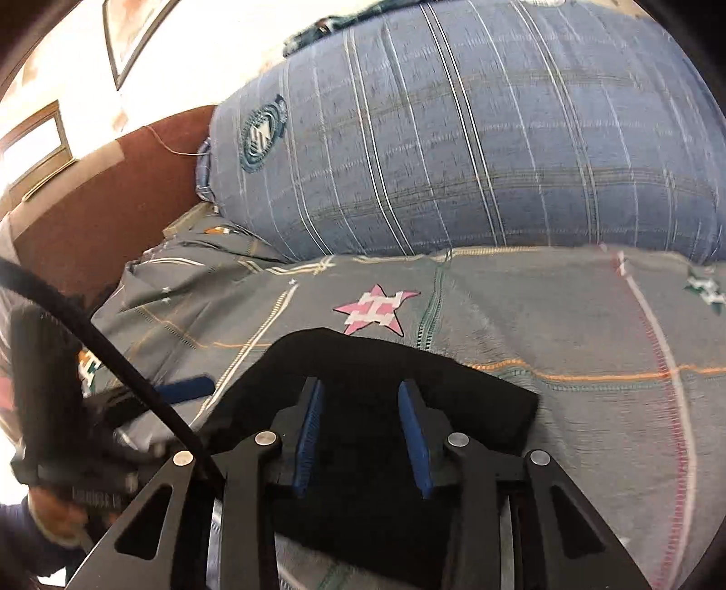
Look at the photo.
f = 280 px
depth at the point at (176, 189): 595 mm
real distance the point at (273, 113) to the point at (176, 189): 379 mm
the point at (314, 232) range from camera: 488 mm
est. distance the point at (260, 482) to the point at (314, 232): 471 mm
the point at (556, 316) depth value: 206 mm
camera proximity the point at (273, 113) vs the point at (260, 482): the point at (260, 482)
